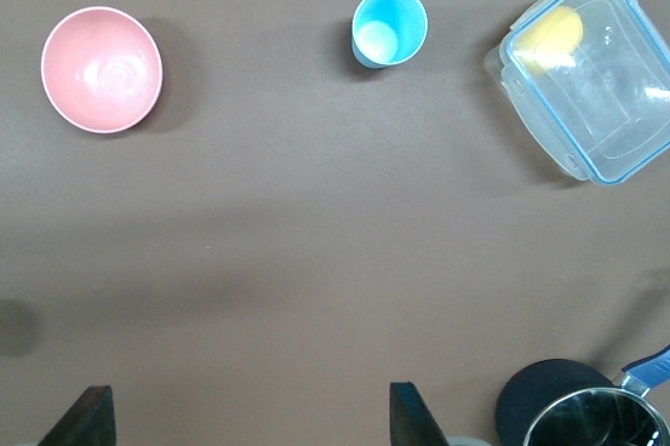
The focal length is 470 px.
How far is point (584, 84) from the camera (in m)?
0.504
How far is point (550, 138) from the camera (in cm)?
51.3
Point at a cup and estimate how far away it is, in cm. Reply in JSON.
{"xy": [391, 17], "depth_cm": 53.2}
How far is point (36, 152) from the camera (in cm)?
57.8
